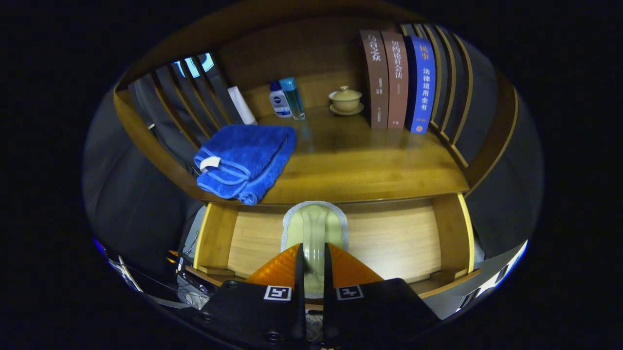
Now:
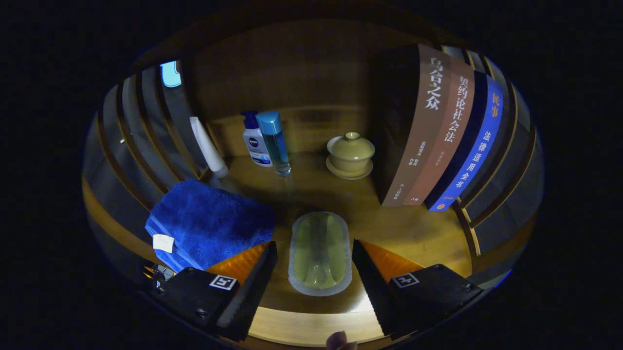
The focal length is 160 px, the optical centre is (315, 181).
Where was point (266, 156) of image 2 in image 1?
[287, 108]
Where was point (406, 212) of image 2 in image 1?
[391, 133]
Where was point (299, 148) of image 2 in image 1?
[311, 104]
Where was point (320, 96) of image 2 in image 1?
[320, 67]
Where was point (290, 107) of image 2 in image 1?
[301, 76]
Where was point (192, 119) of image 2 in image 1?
[230, 89]
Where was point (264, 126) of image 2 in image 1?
[285, 86]
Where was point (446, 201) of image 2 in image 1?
[420, 122]
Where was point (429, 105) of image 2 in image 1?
[374, 59]
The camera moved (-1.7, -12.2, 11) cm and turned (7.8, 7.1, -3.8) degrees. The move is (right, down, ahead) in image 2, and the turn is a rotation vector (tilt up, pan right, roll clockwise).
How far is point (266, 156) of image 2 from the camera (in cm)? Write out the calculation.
In image 1: (287, 108)
Lens distortion: too large to triangulate
Depth ≈ 29.9 cm
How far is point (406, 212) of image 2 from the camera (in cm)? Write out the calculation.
In image 1: (391, 133)
Lens distortion: too large to triangulate
Depth ≈ 22.3 cm
